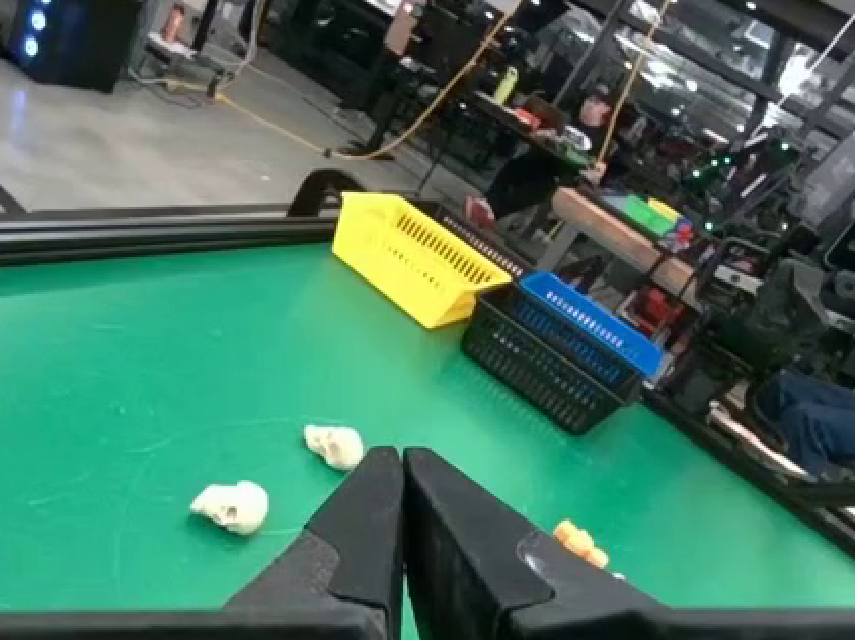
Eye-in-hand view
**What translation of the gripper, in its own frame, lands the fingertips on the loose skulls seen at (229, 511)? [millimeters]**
Move the gripper 63 mm left, 116 mm down and 173 mm forward.

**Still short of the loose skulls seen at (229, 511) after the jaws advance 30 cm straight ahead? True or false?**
False

